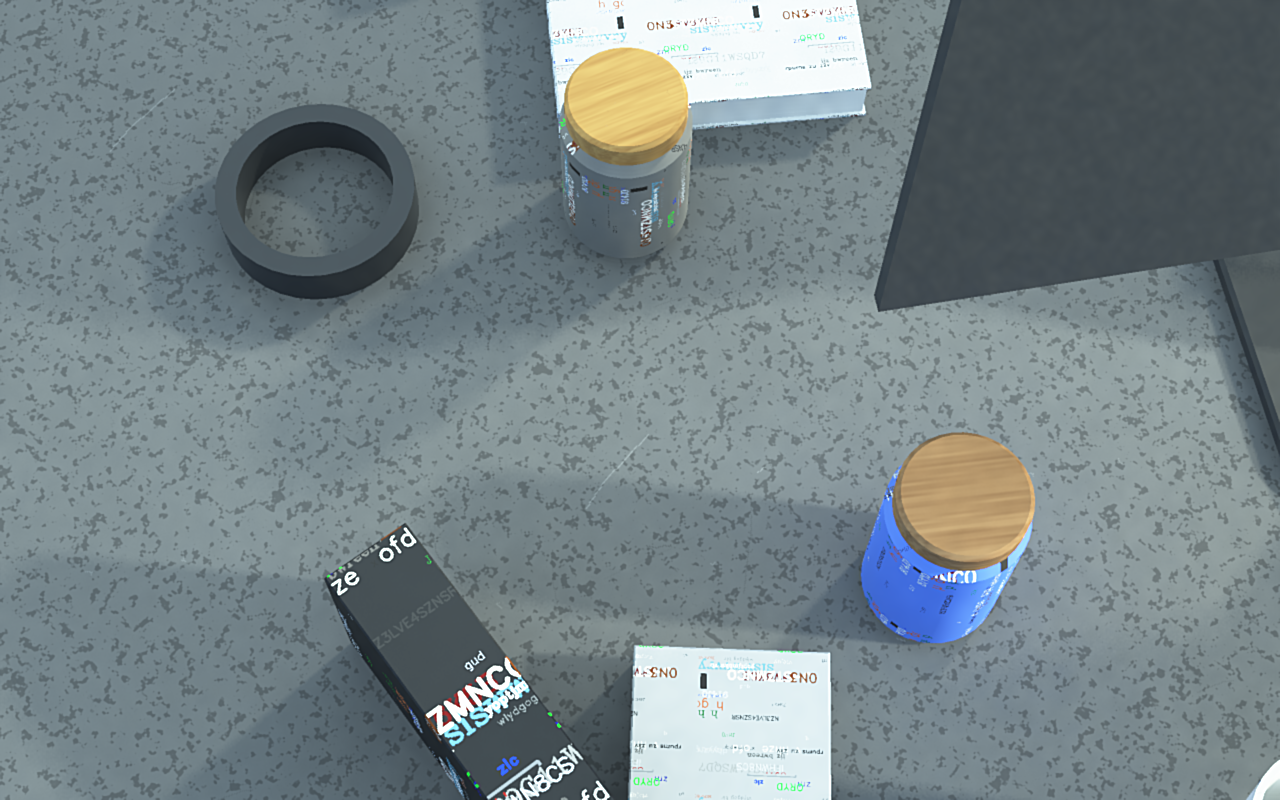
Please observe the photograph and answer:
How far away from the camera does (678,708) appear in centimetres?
82.4

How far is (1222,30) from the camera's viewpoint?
648 mm

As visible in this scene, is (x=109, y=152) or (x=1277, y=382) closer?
(x=1277, y=382)

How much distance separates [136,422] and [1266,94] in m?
0.523

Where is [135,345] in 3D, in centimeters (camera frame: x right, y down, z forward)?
(-24.2, -2.6, 92.3)

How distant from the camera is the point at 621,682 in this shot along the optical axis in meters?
0.856

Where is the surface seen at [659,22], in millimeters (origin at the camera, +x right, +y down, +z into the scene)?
(10, -191, 973)

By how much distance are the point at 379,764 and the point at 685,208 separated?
0.302 meters

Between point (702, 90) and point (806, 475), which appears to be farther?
point (702, 90)

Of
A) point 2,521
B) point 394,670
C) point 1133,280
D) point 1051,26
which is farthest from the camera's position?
point 1133,280

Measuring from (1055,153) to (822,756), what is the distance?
0.276 m

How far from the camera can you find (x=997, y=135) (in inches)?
26.96

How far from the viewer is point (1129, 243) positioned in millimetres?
783

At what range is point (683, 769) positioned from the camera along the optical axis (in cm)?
81.3

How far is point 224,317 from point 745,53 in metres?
0.289

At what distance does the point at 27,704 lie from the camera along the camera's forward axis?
33.45 inches

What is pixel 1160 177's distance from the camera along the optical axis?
0.735 meters
